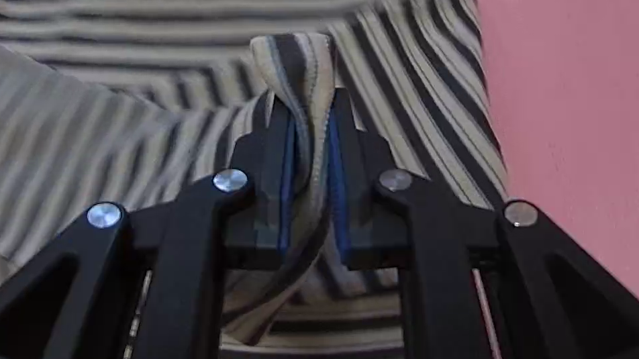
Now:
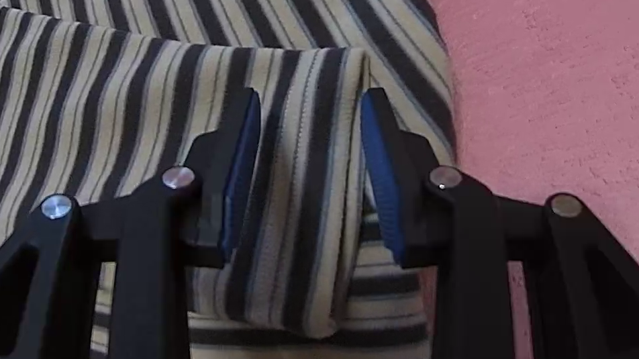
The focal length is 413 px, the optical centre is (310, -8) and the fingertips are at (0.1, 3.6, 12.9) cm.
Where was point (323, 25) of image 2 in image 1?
[422, 144]
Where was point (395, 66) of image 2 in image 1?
[476, 180]
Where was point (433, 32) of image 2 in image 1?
[500, 157]
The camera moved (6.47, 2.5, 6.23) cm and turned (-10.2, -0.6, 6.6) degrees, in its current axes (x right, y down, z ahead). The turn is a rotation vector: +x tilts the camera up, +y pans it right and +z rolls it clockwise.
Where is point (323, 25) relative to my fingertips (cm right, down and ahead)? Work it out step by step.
In image 1: (422, 144)
Lens distortion: too large to triangulate
Estimated depth: about 15.3 cm
Right of the camera = (x - centre x) * depth / focal length = (323 - 310) * 15.3 / 413 = 0.5 cm
Down from the camera = (y - centre y) * depth / focal length = (25 - (-8)) * 15.3 / 413 = 1.2 cm
Offset = (right, down, depth) - fingertips = (0.5, 1.2, 15.3) - (0.1, 3.6, 12.9) = (0.4, -2.4, 2.4) cm
If I closed now, would that point be between the fingertips? no
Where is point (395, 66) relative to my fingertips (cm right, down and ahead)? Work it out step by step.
In image 1: (476, 180)
Lens distortion: too large to triangulate
Estimated depth: about 13.5 cm
Right of the camera = (x - centre x) * depth / focal length = (395 - 310) * 13.5 / 413 = 2.8 cm
Down from the camera = (y - centre y) * depth / focal length = (66 - (-8)) * 13.5 / 413 = 2.4 cm
Offset = (right, down, depth) - fingertips = (2.8, 2.4, 13.5) - (0.1, 3.6, 12.9) = (2.7, -1.2, 0.6) cm
If I closed now, would that point be between the fingertips? maybe
